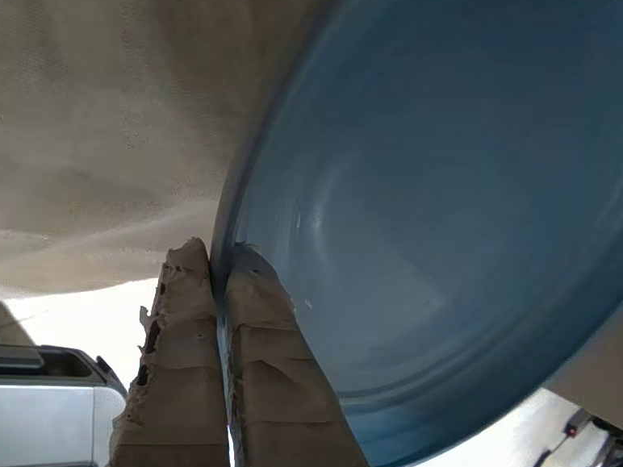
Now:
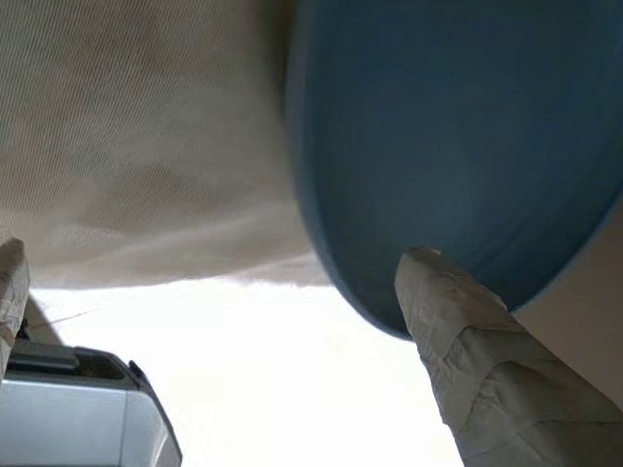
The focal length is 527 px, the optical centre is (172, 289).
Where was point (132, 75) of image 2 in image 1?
[35, 82]
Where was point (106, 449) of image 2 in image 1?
[77, 446]
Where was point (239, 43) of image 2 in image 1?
[143, 45]
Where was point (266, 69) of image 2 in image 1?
[174, 70]
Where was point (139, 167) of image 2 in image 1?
[55, 173]
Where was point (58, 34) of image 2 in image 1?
out of view
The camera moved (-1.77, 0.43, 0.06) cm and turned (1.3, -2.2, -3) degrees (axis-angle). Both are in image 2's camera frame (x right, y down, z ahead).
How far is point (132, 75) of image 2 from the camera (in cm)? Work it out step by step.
Match in image 1: (35, 82)
Lens distortion: small
Without the rotation = (35, 82) rotated by (-1.3, 2.2, 3) degrees = (68, 91)
Shift in x = 68 - 132 = -64 px
Pixels from centre = 68 - 172 = -104 px
Depth = (focal length × move right - pixels from centre × move ahead) / shift = (527 × (-1.77) - (-104) × 0.06) / (-64) = (-932.79 - (-6.24)) / (-64) = -926.55 / (-64) = 14.5 cm
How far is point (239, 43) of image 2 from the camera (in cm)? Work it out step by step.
Match in image 1: (143, 45)
Lens distortion: small
Without the rotation = (143, 45) rotated by (-1.3, 2.2, 3) degrees = (176, 59)
Shift in x = 176 - 239 = -63 px
Pixels from centre = 176 - 172 = 4 px
Depth = (focal length × move right - pixels from centre × move ahead) / shift = (527 × (-1.77) - 4 × 0.06) / (-63) = (-932.79 - 0.24) / (-63) = -933.03 / (-63) = 14.8 cm
